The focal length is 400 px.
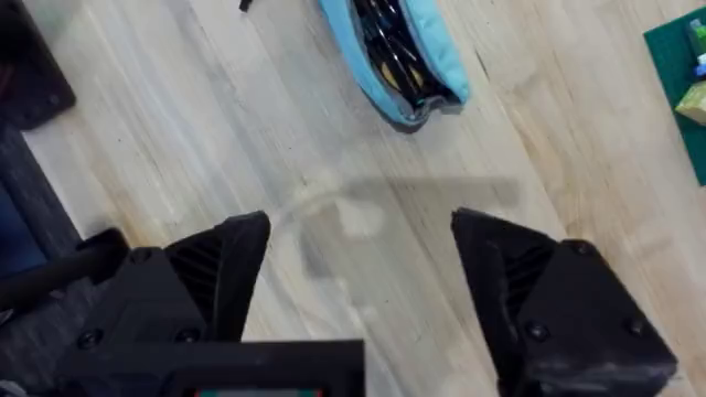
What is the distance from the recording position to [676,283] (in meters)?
0.406

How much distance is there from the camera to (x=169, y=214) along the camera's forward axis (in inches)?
16.52

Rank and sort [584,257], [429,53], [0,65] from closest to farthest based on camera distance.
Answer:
1. [584,257]
2. [429,53]
3. [0,65]

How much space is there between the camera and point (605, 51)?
388 mm

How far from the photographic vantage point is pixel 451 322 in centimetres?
41.8

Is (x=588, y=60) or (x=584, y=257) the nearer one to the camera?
(x=584, y=257)

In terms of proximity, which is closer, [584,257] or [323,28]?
[584,257]

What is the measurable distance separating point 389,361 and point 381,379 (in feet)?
0.075

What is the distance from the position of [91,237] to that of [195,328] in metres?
0.384

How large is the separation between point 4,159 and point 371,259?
1.404 metres

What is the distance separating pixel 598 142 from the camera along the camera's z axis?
1.299 ft

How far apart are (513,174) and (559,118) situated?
7.0cm

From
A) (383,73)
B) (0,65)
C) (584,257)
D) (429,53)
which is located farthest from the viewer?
(0,65)

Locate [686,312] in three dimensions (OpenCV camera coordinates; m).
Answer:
(0.333, 0.122, 0.408)

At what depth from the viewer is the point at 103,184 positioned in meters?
0.419

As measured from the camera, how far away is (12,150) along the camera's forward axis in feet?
4.068

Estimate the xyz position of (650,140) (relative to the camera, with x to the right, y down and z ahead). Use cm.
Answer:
(28.6, -5.1, 39.4)

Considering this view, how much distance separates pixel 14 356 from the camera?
1299 mm

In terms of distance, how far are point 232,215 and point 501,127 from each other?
286 millimetres

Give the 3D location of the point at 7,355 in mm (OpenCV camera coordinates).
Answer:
(-1130, 526, 1299)

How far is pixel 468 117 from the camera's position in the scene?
0.399 metres

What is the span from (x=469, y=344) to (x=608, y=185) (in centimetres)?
21.2
